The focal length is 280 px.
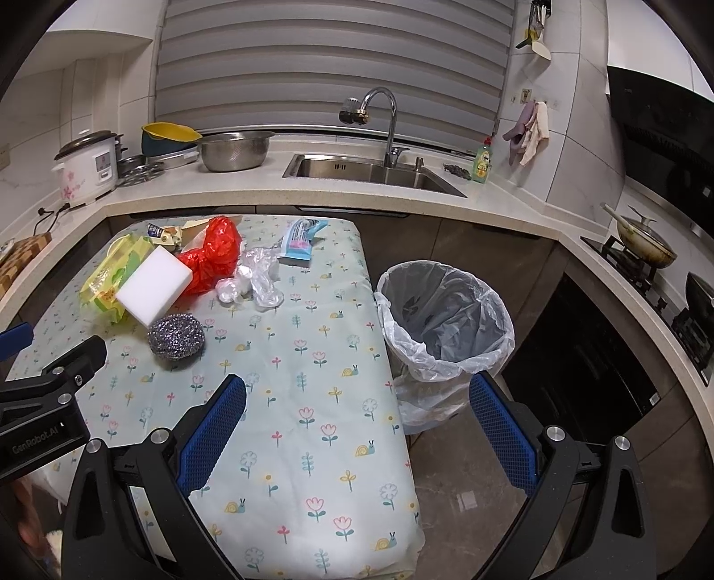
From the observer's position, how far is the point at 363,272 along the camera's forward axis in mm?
484

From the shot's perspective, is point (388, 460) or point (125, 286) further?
point (125, 286)

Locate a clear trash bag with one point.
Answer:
(442, 312)

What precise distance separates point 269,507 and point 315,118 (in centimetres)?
127.2

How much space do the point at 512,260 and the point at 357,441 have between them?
2.805 ft

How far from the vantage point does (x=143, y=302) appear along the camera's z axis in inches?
10.69

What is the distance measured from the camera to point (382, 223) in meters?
0.718

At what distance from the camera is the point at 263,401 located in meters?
0.267

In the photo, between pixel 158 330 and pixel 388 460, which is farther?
pixel 158 330

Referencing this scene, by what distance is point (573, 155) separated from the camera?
722 mm

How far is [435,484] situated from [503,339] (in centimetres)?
72.8

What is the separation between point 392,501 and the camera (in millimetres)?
200

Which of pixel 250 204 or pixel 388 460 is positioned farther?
pixel 250 204

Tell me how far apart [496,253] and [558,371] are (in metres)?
0.508

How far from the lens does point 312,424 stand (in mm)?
255

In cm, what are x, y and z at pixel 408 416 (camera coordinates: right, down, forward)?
(7.5, 17.6, 38.8)

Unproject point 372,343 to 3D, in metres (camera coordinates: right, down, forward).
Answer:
(0.018, 0.056, 0.353)

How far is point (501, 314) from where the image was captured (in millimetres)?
454
